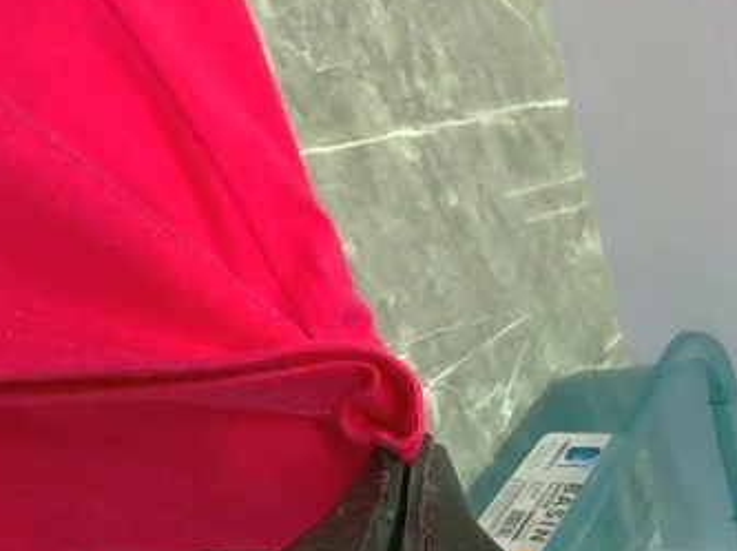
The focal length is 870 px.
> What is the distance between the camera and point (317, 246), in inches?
I'd say 12.7 in.
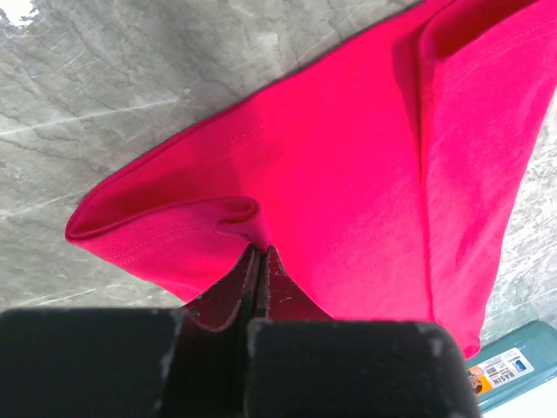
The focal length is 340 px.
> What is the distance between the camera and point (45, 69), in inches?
I'd say 4.7 in.
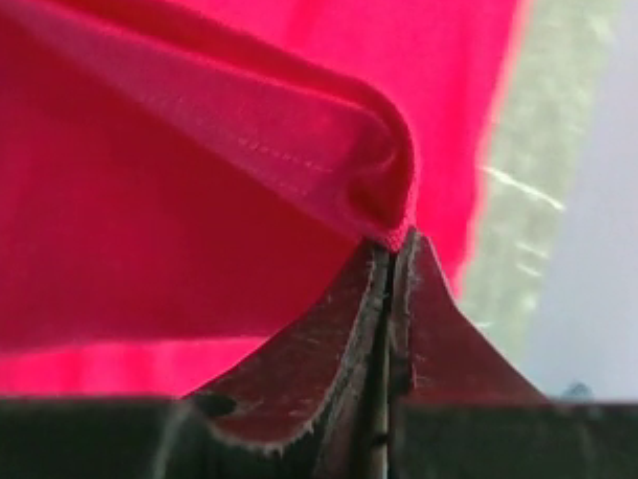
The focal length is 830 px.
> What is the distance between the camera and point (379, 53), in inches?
I'd say 15.1 in.
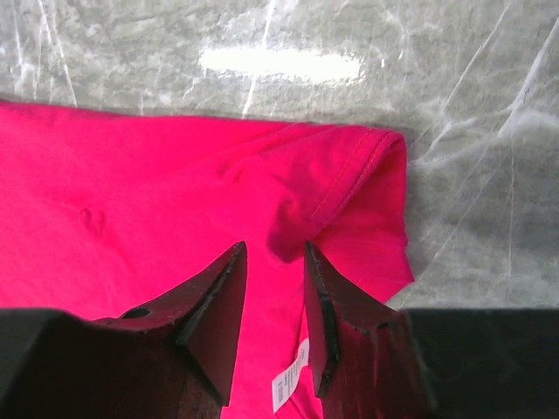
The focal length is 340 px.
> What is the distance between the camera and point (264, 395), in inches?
I'd say 10.1 in.
